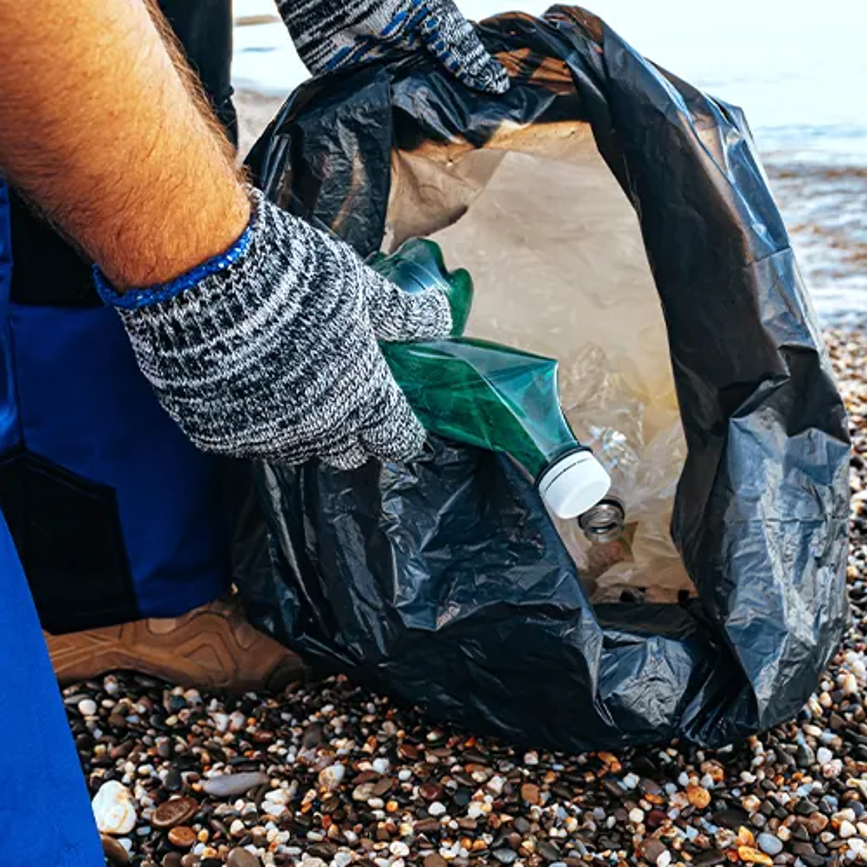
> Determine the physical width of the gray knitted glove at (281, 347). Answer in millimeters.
Probably around 123 mm.
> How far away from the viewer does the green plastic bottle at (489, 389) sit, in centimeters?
Estimated at 103.6 cm.
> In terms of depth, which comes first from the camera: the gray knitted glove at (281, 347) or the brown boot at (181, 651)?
The gray knitted glove, I think.
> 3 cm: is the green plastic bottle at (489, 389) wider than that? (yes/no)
Yes.
